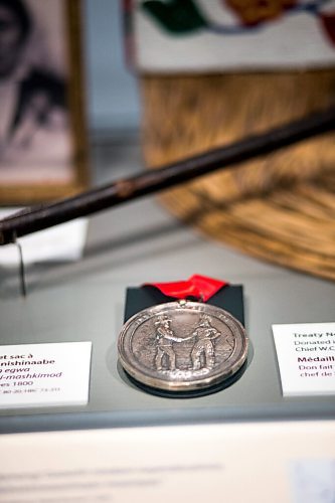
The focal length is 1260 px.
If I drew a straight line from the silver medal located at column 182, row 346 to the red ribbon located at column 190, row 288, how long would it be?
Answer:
6.0 cm
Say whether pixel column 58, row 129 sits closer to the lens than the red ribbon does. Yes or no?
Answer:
no
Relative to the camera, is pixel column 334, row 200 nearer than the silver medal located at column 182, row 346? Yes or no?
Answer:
no
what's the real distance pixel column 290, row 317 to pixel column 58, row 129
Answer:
25.0 cm
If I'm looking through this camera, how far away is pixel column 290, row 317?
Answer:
79.0 cm
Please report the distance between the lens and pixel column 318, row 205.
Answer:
90.7 cm
